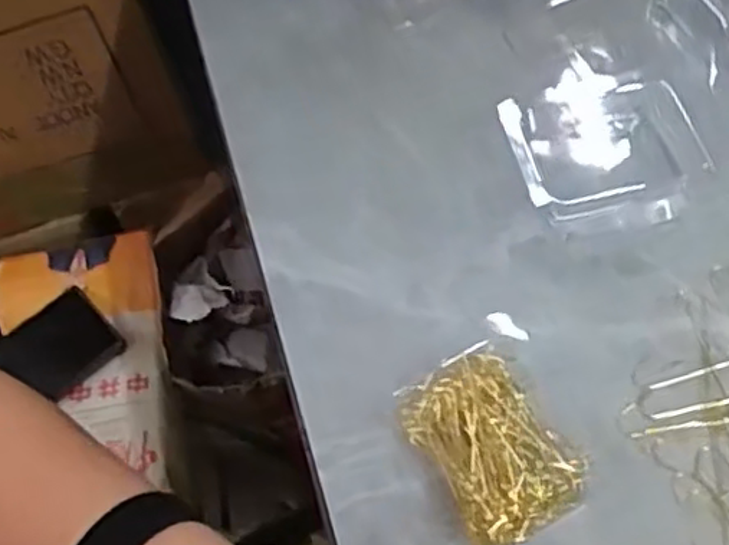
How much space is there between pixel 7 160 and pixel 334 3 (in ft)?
1.370

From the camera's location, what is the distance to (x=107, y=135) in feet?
2.553

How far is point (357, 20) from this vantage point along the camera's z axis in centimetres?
47.6

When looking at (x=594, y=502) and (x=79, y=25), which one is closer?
(x=594, y=502)

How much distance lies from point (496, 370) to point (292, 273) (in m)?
0.114

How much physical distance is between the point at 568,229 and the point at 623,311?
0.165ft

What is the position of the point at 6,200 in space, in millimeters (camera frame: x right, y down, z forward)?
(-340, -68, 811)

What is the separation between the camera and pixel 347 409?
0.358 m

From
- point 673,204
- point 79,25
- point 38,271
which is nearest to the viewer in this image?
point 673,204

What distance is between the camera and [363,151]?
0.424 m

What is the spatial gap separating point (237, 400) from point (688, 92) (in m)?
0.431

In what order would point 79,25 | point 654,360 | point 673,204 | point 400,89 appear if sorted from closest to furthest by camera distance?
point 654,360 < point 673,204 < point 400,89 < point 79,25

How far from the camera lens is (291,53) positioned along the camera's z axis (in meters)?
0.462

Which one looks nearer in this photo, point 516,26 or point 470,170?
point 470,170

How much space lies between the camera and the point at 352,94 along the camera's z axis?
0.446 meters

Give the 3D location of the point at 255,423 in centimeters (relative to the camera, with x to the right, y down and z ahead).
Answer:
(-9.6, 13.3, 73.9)

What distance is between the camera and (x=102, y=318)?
71.3 centimetres

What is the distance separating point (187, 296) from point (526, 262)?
39.8 cm

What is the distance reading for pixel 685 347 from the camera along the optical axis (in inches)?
13.91

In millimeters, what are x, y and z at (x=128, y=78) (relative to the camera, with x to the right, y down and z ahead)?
(-204, -169, 735)

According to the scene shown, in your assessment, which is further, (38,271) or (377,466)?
(38,271)

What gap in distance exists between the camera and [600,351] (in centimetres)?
35.8

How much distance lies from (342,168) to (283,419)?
377 millimetres
